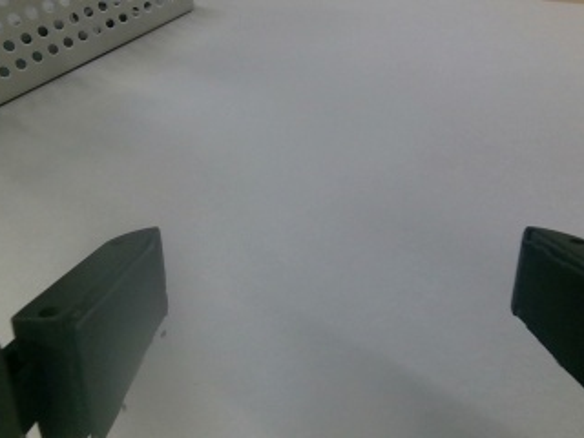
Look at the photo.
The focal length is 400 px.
Q1. Measured from the camera, is the spot at pixel <502, 88> farther than the spot at pixel <325, 391>?
A1. Yep.

Q2. How far back from the lens is the spot at pixel <2, 134>?
A2. 12.2 in.

Q3. distance from camera to the spot at pixel <19, 128>?
A3. 12.3 in.

Q4. Okay, the spot at pixel <530, 389> versus the spot at pixel <207, 331>: which one's closer to the camera?
A4. The spot at pixel <530, 389>.

Q5. Has the spot at pixel <123, 305> got more than 1 in of space between it and the camera?
A5. Yep.

Q6. So how far is the spot at pixel <502, 88> from the spot at pixel <19, 128>?
A6. 14.0 in.

